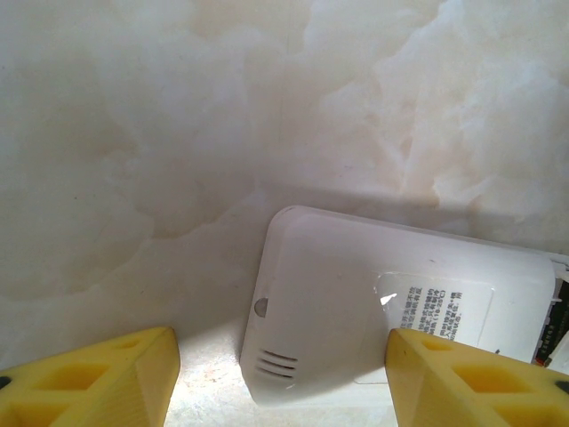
the surface at x=40, y=115/the surface at x=237, y=284 closer to camera = The surface at x=40, y=115.
depth of the remote at x=356, y=294 = 8.9 centimeters.
sensor-to-surface at x=421, y=341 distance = 8.2 centimeters.
measured distance the surface at x=84, y=100 to the remote at x=356, y=294 = 7.8 centimeters.
the surface at x=84, y=100 depth value = 7.7 centimeters.
distance from camera to the surface at x=228, y=129 = 8.8 centimeters.
